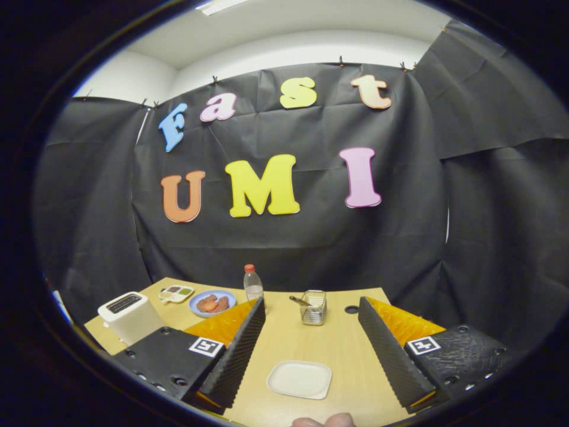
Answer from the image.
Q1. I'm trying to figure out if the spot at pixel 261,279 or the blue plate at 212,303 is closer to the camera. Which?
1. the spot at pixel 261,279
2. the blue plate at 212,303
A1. 2

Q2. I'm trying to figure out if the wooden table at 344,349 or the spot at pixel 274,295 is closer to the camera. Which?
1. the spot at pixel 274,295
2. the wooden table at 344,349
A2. 2

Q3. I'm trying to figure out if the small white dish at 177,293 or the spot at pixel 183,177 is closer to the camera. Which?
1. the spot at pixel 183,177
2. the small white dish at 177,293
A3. 2

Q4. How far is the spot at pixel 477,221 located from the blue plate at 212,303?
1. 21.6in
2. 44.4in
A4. 2

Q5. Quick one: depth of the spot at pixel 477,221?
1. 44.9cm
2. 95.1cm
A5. 1

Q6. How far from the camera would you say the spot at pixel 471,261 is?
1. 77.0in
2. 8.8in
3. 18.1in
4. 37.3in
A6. 3

